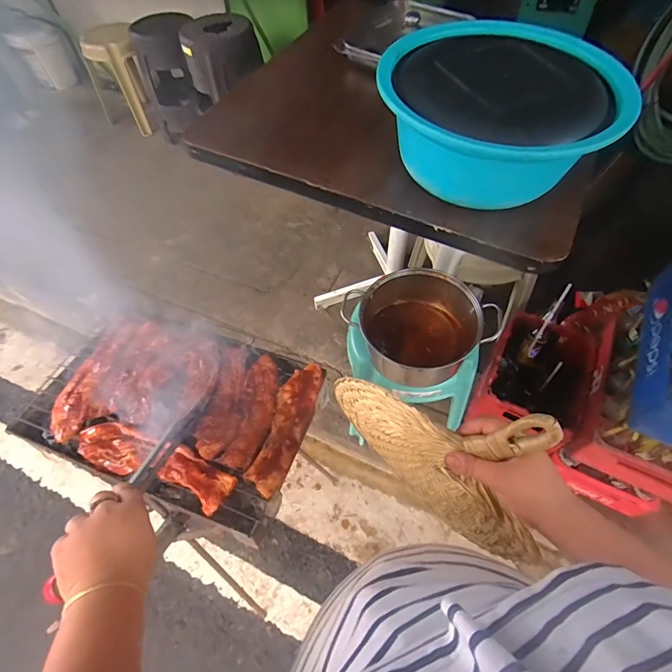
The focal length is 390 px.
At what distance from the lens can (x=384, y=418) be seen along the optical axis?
1.639 feet

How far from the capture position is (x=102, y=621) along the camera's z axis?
0.35 m

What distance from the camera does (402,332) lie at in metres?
0.94

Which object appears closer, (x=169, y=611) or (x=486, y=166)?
(x=486, y=166)

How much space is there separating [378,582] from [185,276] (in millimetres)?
1502

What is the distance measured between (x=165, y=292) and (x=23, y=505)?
33.89 inches

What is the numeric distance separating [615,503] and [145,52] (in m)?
2.59

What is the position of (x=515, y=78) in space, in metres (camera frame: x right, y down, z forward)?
(0.281, -0.404, 0.616)

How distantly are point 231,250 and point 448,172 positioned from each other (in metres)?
1.27

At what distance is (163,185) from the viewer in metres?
2.16

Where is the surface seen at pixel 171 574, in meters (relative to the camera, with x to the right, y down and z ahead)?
(-0.506, 0.733, 1.210)

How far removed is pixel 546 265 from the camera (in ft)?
2.14

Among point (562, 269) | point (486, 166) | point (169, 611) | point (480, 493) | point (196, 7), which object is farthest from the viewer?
point (196, 7)

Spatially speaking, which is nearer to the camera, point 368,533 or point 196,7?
point 368,533

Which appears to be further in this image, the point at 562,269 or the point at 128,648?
the point at 562,269

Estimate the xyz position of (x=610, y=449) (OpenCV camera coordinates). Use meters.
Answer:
(0.612, 0.254, 0.878)

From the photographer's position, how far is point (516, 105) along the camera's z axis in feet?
1.94

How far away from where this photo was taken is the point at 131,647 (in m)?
0.35

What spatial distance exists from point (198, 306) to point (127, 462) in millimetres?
933

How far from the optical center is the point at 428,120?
0.57m

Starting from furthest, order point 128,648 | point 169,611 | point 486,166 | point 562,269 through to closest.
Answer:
1. point 562,269
2. point 169,611
3. point 486,166
4. point 128,648

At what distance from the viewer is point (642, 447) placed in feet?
2.77

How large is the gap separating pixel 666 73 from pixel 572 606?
1.66m
